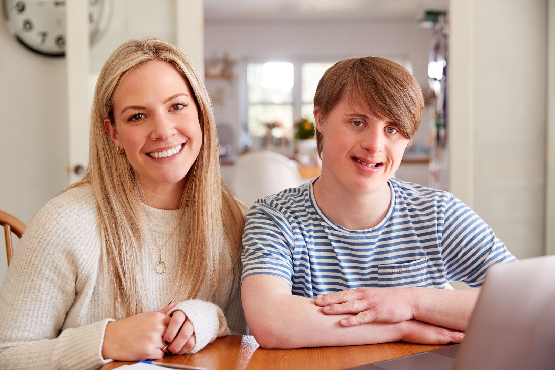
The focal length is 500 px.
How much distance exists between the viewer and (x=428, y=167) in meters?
6.75

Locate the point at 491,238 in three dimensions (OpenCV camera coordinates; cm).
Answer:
(47, 12, 109)

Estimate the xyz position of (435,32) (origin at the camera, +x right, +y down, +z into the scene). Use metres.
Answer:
(1.32, -1.28, 4.17)

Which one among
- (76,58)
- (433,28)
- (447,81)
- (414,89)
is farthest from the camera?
(433,28)

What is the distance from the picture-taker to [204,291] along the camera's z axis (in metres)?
1.16

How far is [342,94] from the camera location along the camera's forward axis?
3.59 ft

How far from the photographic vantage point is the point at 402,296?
948 mm

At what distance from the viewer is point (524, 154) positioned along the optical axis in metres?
2.74

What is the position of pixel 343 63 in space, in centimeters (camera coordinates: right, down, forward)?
(15, -27, 112)

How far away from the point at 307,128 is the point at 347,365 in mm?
4610

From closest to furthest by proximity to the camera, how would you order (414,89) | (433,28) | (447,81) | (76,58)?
(414,89), (76,58), (447,81), (433,28)

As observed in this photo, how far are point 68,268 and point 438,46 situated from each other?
3706mm

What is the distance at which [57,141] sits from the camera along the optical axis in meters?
2.78

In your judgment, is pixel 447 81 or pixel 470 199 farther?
pixel 447 81

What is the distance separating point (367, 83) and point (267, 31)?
6.49 metres

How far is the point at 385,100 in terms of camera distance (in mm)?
1044

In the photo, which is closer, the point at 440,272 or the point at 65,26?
the point at 440,272

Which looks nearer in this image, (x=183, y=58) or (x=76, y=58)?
(x=183, y=58)

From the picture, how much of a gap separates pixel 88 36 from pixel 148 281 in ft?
6.07

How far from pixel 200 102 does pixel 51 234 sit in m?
0.44

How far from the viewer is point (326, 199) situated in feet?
3.78

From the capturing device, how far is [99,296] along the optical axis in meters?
1.07

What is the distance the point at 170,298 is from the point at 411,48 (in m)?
6.72
